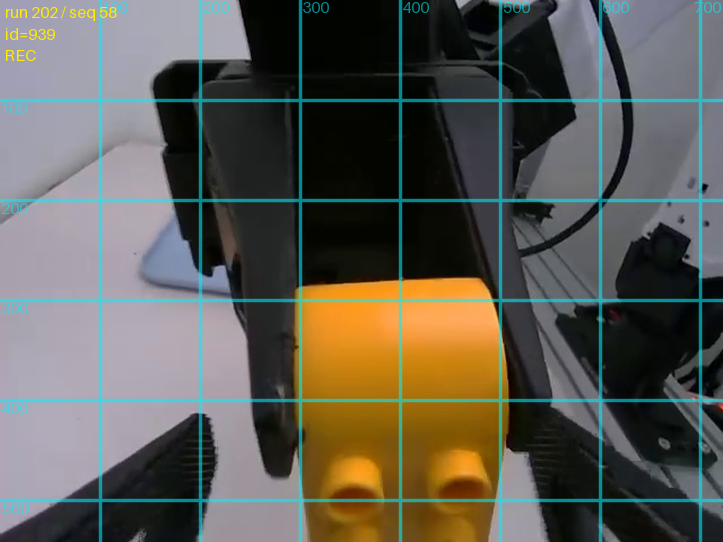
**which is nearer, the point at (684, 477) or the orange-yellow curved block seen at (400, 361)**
orange-yellow curved block seen at (400, 361)

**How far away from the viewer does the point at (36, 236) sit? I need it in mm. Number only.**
522

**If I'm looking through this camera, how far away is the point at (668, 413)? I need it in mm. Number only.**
440

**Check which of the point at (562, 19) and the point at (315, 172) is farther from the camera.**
point at (562, 19)

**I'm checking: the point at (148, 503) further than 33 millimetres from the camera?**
Yes

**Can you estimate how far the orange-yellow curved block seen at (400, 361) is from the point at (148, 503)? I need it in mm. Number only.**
42

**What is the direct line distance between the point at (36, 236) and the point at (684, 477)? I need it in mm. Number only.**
733

